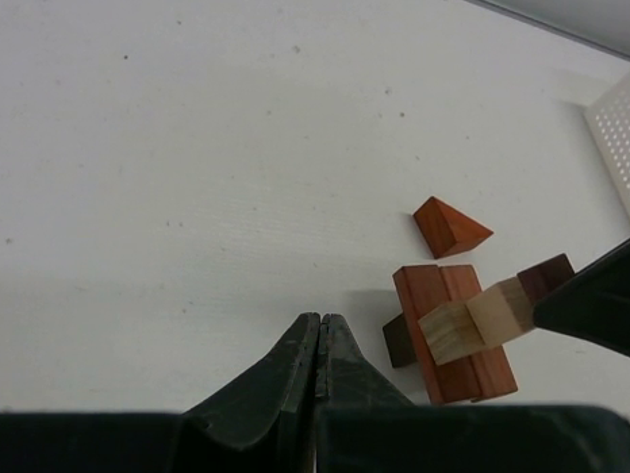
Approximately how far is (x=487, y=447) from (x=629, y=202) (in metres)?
0.59

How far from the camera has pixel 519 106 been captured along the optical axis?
54.7 centimetres

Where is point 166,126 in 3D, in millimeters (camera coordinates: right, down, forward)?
(-99, -73, 363)

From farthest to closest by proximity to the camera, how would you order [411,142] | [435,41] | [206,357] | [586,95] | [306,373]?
[586,95], [435,41], [411,142], [206,357], [306,373]

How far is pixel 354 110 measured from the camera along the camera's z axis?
1.457ft

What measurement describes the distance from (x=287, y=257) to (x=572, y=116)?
40.9 cm

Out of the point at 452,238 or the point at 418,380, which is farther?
the point at 452,238

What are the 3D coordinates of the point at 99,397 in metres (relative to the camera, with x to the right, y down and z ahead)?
(-0.108, 0.081, 0.264)

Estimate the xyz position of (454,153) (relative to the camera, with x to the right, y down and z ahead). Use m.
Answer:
(0.125, -0.074, 0.469)

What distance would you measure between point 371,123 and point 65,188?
9.46 inches

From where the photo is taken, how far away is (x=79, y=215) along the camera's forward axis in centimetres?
30.8

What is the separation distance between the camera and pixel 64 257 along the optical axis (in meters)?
0.29

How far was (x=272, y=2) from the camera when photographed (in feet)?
1.55

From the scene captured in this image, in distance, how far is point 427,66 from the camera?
517 mm

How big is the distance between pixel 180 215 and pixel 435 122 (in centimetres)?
25.8

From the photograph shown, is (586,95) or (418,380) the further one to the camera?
(586,95)

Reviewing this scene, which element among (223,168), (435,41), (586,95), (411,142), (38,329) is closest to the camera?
(38,329)

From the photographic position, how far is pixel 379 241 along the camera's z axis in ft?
1.26

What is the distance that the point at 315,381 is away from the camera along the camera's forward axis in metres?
0.10

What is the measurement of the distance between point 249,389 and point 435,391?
238 millimetres

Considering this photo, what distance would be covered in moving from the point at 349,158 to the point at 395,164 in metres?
0.04

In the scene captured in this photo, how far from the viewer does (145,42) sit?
1.291 ft

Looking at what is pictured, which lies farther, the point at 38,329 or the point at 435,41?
the point at 435,41
